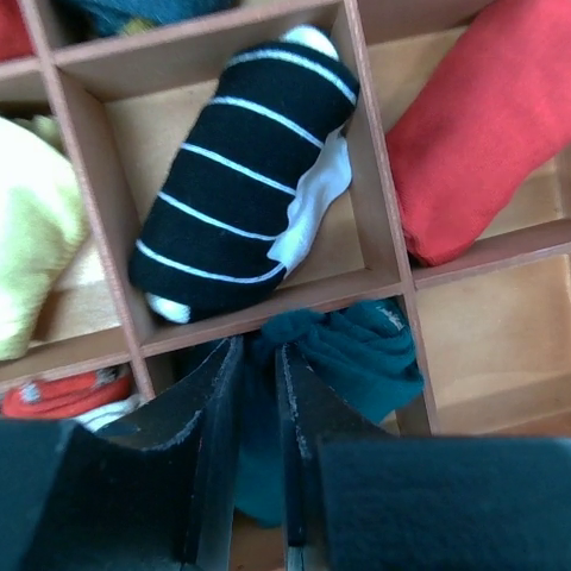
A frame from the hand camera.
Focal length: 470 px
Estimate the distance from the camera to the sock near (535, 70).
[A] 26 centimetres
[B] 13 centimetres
[B]
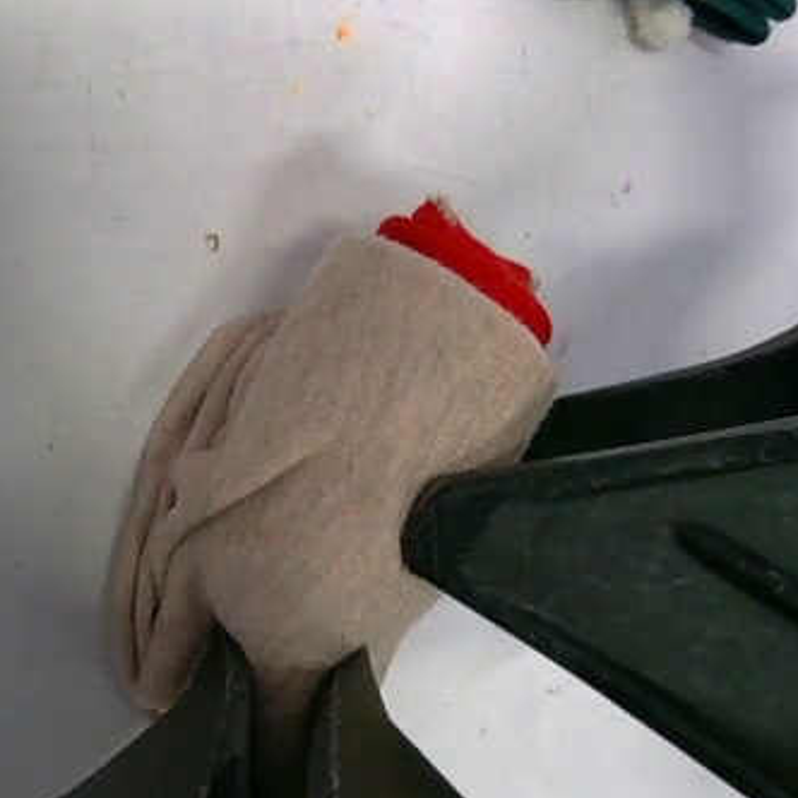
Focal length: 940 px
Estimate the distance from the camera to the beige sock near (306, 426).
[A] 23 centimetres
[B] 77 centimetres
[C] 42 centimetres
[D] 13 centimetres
[D]
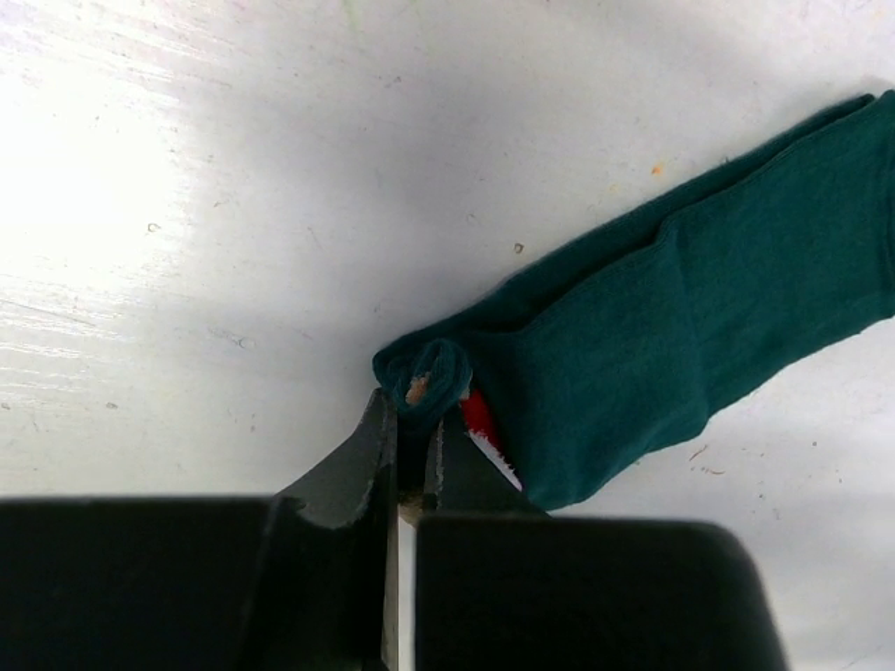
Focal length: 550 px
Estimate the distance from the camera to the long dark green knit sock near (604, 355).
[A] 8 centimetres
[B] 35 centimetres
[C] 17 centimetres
[C]
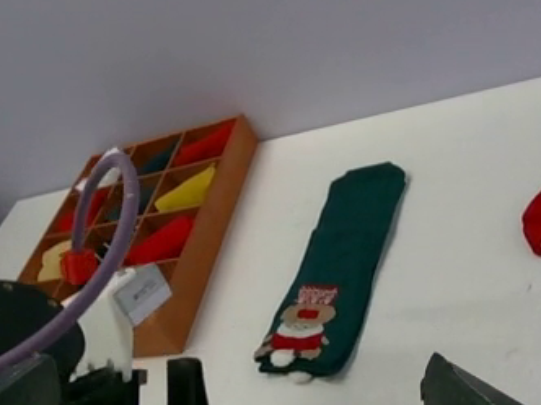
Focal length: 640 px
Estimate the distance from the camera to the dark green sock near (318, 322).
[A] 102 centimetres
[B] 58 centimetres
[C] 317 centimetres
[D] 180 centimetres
[B]
